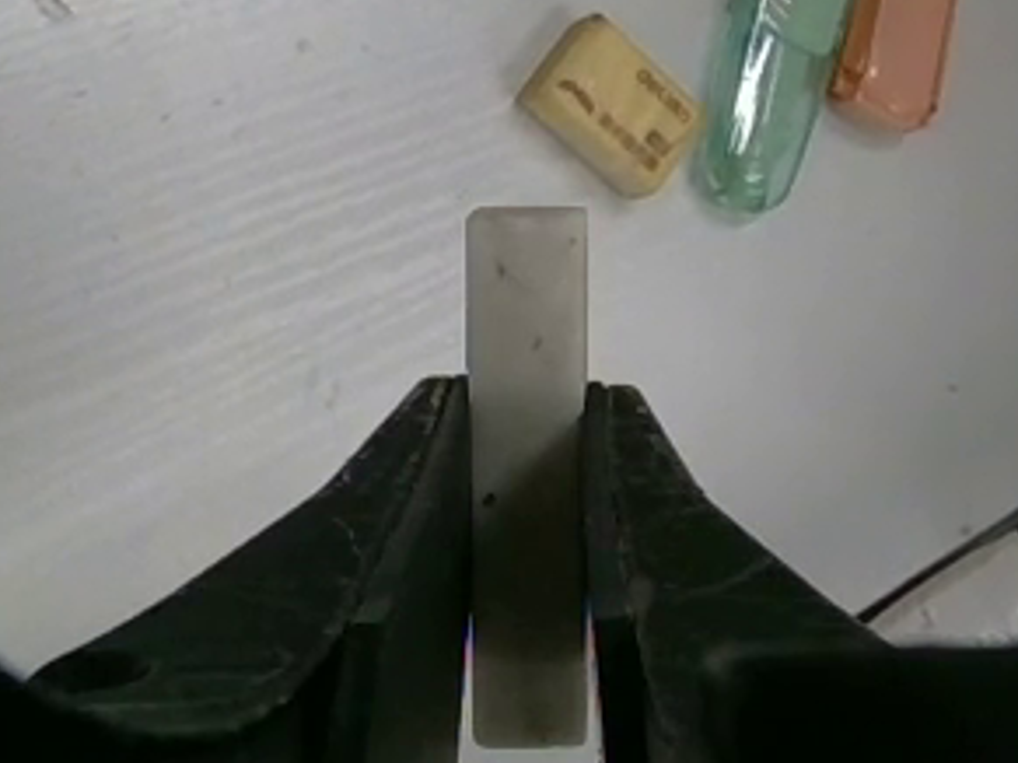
Q1. Does the yellow block at (603,99) measure over 8 centimeters across?
A1. no

Q2. Which direction, right or left, would a robot push the yellow block at (603,99) to get it to the orange capsule at (890,68)?
A2. right

